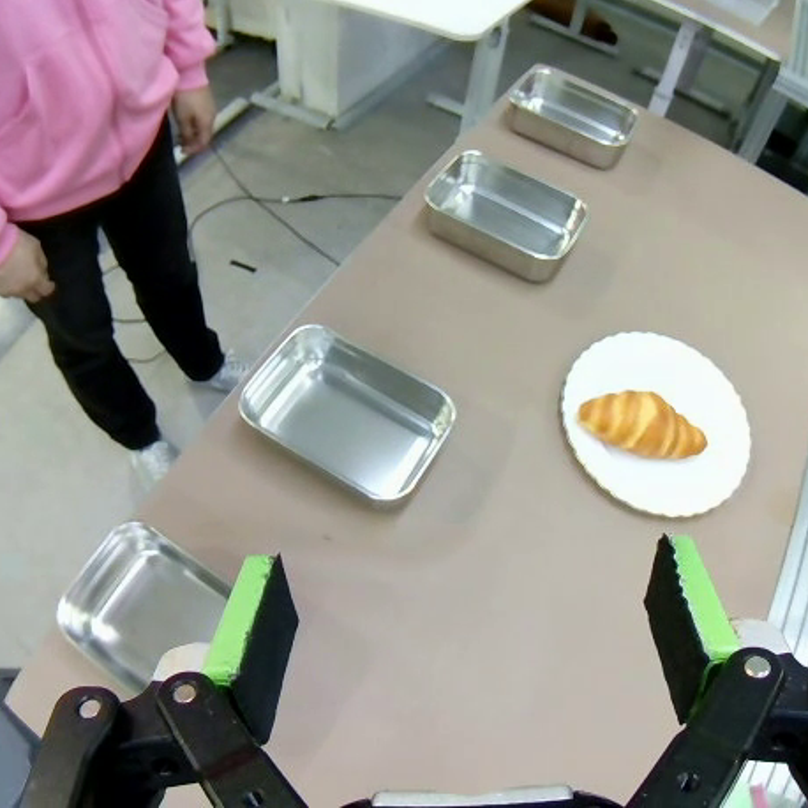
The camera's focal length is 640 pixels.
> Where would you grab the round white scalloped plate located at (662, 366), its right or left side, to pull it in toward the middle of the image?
Left
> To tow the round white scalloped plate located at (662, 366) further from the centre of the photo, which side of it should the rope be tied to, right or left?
Right
